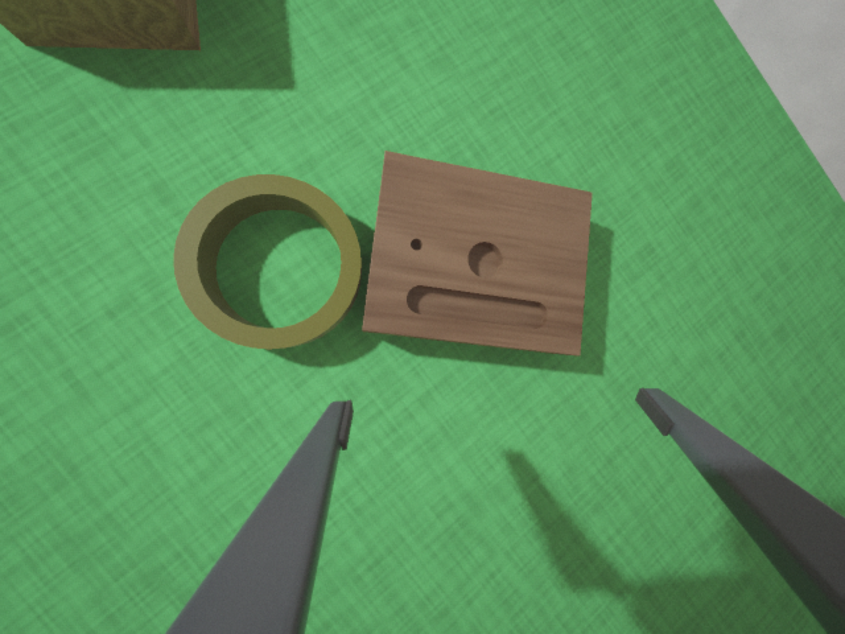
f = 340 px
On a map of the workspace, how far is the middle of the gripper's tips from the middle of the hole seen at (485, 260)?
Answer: 7.3 cm
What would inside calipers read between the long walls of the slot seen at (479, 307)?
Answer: 1.7 cm
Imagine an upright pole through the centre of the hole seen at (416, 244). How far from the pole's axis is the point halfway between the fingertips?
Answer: 8.0 cm
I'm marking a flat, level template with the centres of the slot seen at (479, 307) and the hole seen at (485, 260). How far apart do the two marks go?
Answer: 2.9 cm
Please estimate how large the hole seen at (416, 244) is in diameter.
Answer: 0.7 cm
